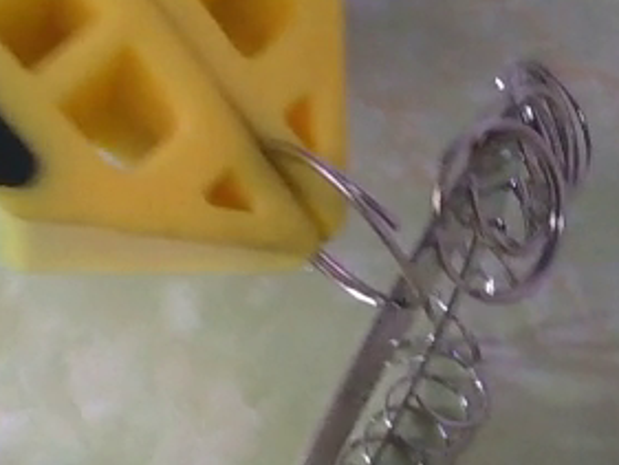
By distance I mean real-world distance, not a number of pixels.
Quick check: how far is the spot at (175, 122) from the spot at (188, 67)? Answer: Approx. 0.006 metres
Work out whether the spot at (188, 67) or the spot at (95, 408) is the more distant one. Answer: The spot at (95, 408)
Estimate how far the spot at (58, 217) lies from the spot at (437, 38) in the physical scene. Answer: Approx. 0.225 metres
